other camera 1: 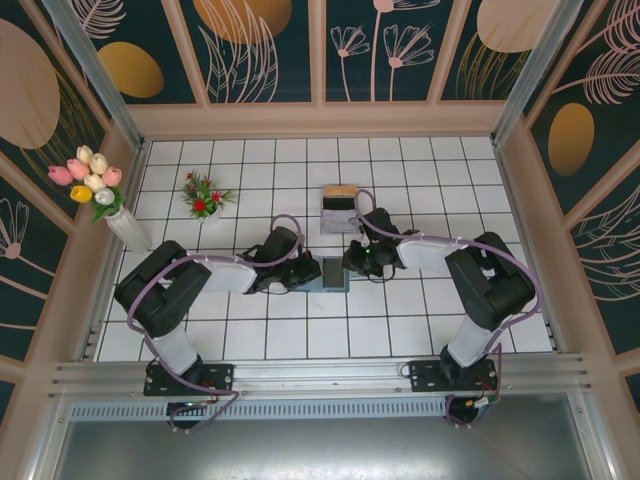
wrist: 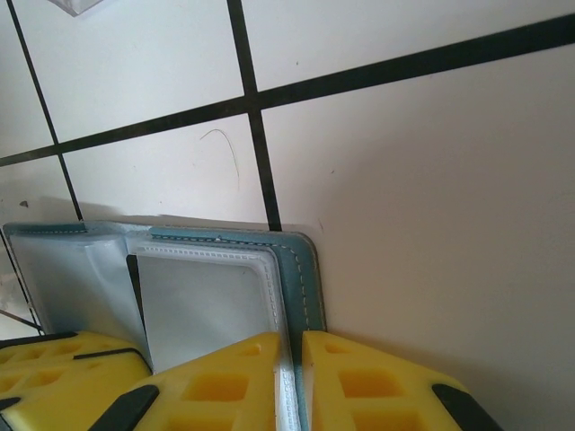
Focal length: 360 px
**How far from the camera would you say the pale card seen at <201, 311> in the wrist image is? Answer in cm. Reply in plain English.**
Roughly 10.2 cm from the viewpoint.

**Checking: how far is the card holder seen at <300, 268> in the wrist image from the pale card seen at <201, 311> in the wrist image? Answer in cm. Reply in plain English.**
~3.6 cm

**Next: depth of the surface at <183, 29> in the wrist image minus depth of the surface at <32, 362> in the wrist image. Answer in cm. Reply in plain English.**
-3.8 cm, approximately.

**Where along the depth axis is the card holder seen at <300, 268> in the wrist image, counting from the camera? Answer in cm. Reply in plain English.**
Looks like 8.5 cm.

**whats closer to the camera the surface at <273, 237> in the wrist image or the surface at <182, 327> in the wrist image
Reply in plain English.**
I'd say the surface at <273, 237> in the wrist image.

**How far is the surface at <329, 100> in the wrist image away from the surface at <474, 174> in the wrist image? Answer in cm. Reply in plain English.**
3.1 cm

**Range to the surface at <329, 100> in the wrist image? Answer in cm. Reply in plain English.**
Close to 7.2 cm.

